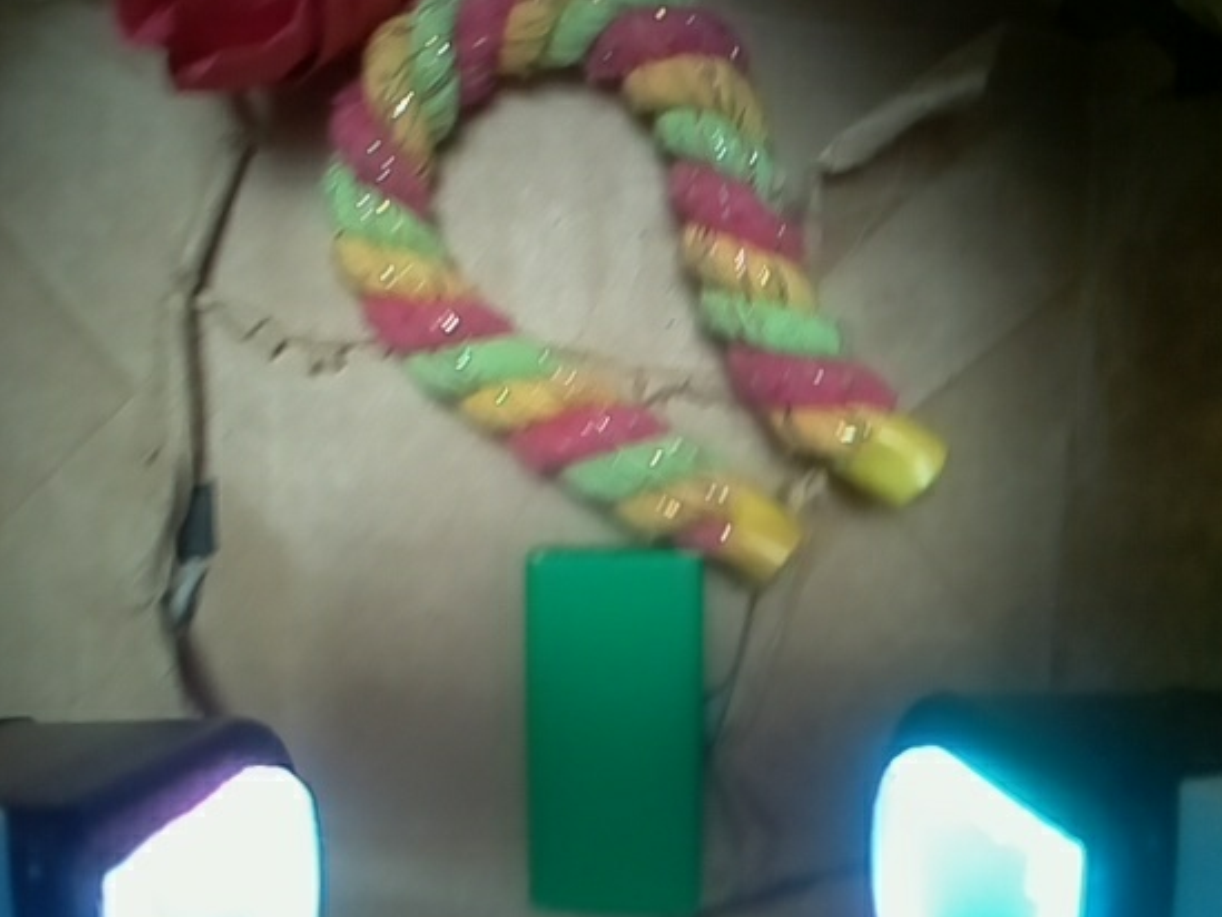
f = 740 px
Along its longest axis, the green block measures 6.1 cm.
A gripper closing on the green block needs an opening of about 2.9 cm.
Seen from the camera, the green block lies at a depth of 11.9 cm.
